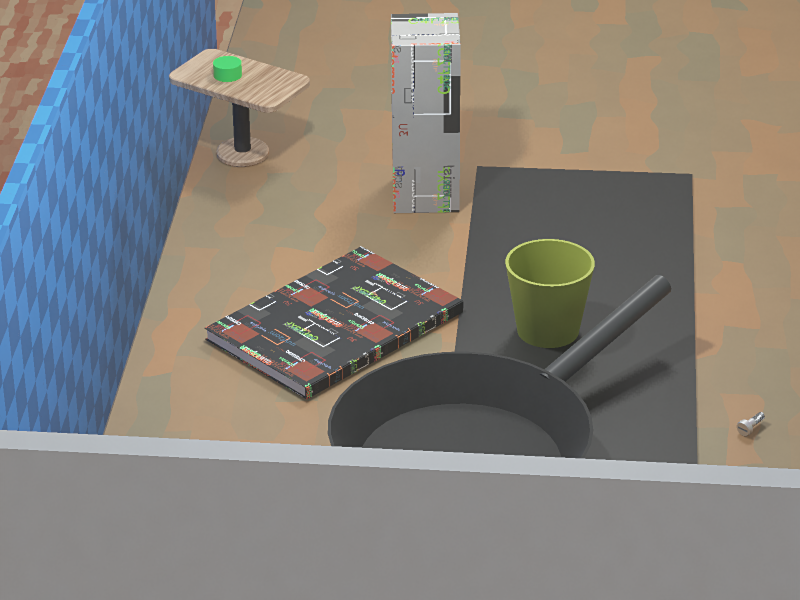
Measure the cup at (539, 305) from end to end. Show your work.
Physical size ≈ 10.7 cm
Endpoints: (531, 344), (555, 239)
Apparent size = √((555 − 531)² + (344 − 239)²) = 108 px
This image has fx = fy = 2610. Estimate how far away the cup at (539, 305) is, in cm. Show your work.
Distance = focal length × physical size ÷ apparent size = 2610 × 10.7 ÷ 108 = 258.6 cm
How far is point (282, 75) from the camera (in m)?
2.817
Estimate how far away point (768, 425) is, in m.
2.432
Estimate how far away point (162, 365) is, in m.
2.523
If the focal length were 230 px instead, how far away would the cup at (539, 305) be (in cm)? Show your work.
Distance = focal length × physical size ÷ apparent size = 230 × 10.7 ÷ 108 = 22.8 cm
